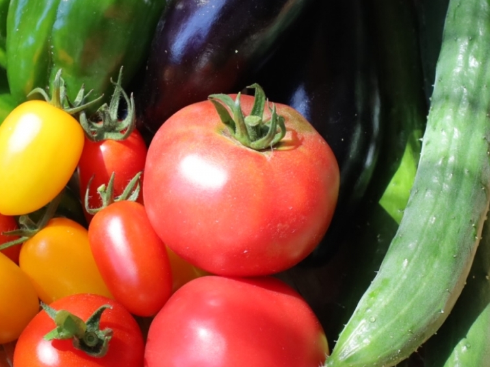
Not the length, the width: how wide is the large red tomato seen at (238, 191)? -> 6.6 cm.
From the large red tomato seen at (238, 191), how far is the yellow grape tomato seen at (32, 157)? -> 8.3 cm.
